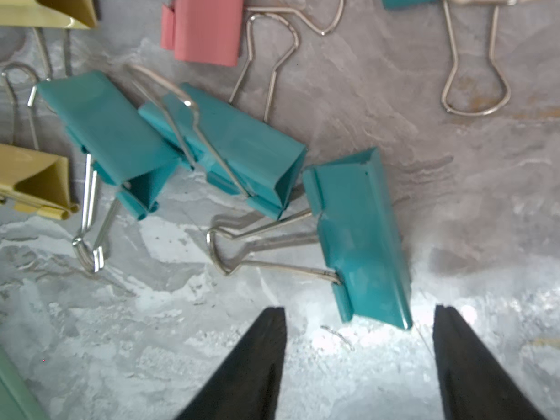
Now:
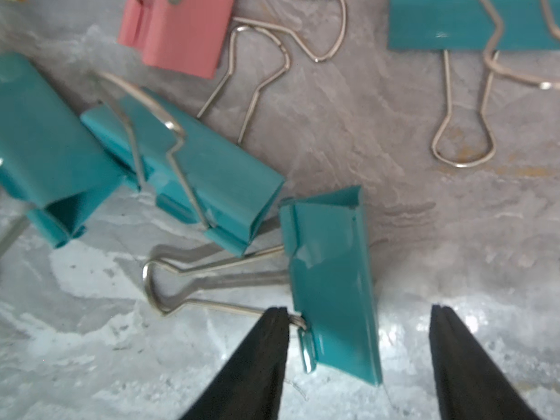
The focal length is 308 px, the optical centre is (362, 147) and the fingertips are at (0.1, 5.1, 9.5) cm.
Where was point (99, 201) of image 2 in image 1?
[164, 181]
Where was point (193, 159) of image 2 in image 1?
[222, 135]
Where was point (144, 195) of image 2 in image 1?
[198, 175]
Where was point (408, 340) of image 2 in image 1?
[441, 294]
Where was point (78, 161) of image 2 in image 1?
[142, 147]
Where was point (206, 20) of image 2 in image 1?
[222, 14]
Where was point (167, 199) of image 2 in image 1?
[214, 176]
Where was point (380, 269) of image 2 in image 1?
[405, 226]
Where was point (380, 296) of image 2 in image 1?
[409, 252]
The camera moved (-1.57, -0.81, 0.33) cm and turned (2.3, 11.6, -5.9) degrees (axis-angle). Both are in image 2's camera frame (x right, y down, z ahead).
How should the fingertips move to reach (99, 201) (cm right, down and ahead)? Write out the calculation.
Match in image 1: (164, 181)
Lens distortion: small
With the camera's turn undone = (164, 181) rotated by (-2.3, -11.6, 5.9) degrees = (56, 173)
Disparity in x = 56 - 99 = -43 px
Pixels from centre = 56 - 362 = -306 px
Depth = (focal length * move right - pixels from centre * move ahead) / disparity = (308 * (-1.57) - (-306) * 0.33) / (-43) = (-483.56 - (-100.98)) / (-43) = -382.58 / (-43) = 8.9 cm
Right of the camera = (x - centre x) * depth / focal length = (99 - 362) * 8.9 / 308 = -7.6 cm
Down from the camera = (y - centre y) * depth / focal length = (201 - 147) * 8.9 / 308 = 1.6 cm
Offset = (right, down, depth) - fingertips = (-7.6, 1.6, 8.9) - (0.1, 5.1, 9.5) = (-7.7, -3.5, -0.6) cm
Between the fingers? no
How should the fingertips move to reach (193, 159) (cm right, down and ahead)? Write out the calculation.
Match in image 1: (222, 135)
Lens distortion: small
With the camera's turn undone = (222, 135) rotated by (-2.3, -11.6, 5.9) degrees = (140, 127)
Disparity in x = 140 - 193 = -53 px
Pixels from centre = 140 - 362 = -222 px
Depth = (focal length * move right - pixels from centre * move ahead) / disparity = (308 * (-1.57) - (-222) * 0.33) / (-53) = (-483.56 - (-73.26)) / (-53) = -410.3 / (-53) = 7.7 cm
Right of the camera = (x - centre x) * depth / focal length = (193 - 362) * 7.7 / 308 = -4.2 cm
Down from the camera = (y - centre y) * depth / focal length = (159 - 147) * 7.7 / 308 = 0.3 cm
Offset = (right, down, depth) - fingertips = (-4.2, 0.3, 7.7) - (0.1, 5.1, 9.5) = (-4.3, -4.8, -1.8) cm
Between the fingers? no
